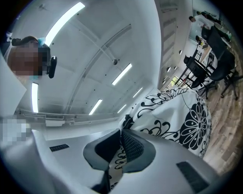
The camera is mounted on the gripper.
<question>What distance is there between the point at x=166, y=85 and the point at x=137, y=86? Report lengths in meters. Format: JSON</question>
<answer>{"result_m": 3.61}</answer>
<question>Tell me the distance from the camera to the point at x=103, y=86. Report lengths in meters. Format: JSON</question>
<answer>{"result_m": 3.29}</answer>
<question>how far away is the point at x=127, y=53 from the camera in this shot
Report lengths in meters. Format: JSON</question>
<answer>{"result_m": 2.63}</answer>
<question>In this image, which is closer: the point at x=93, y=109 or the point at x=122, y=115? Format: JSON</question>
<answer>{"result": "point at x=93, y=109"}</answer>
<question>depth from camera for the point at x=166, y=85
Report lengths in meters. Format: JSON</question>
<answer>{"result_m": 5.77}</answer>
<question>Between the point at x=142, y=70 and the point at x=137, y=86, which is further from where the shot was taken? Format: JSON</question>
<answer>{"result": "point at x=137, y=86"}</answer>
